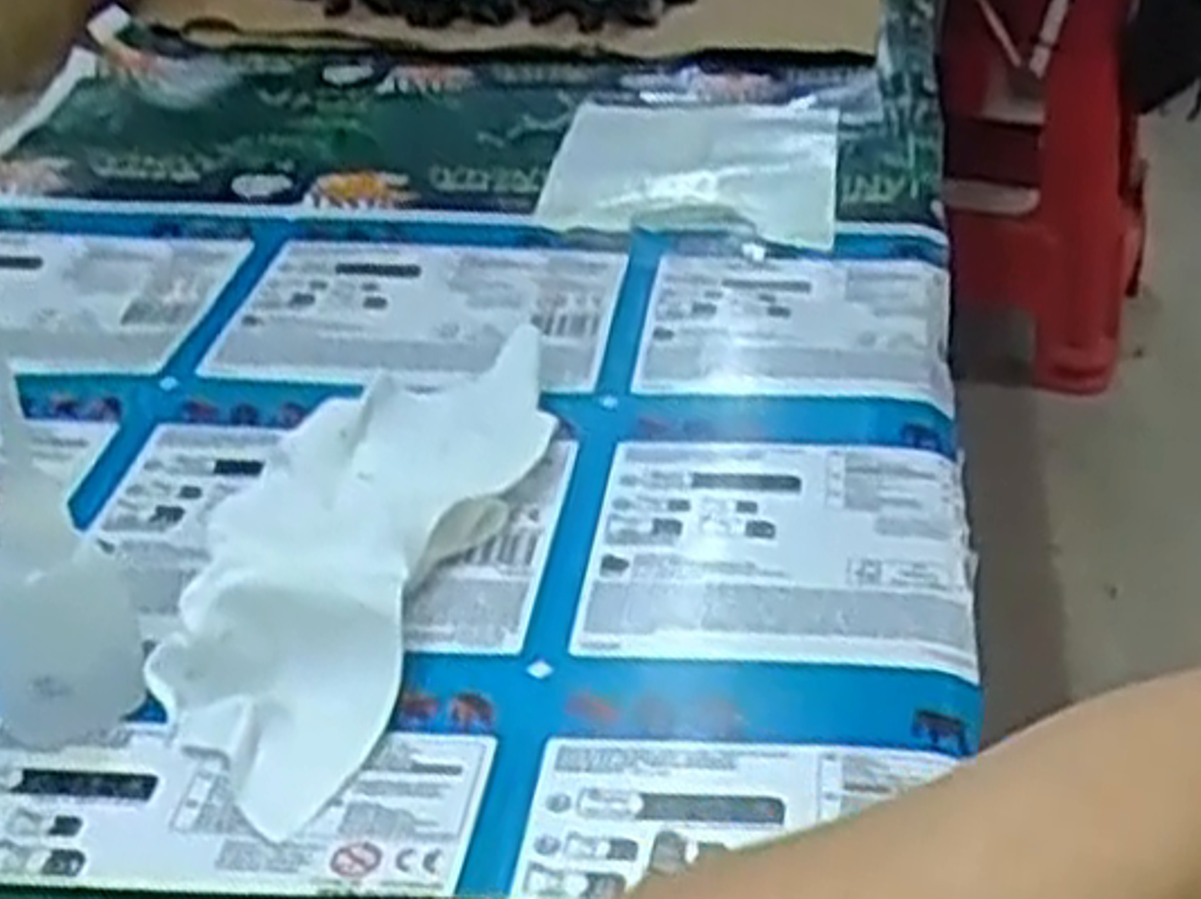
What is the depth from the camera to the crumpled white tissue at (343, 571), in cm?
46.9
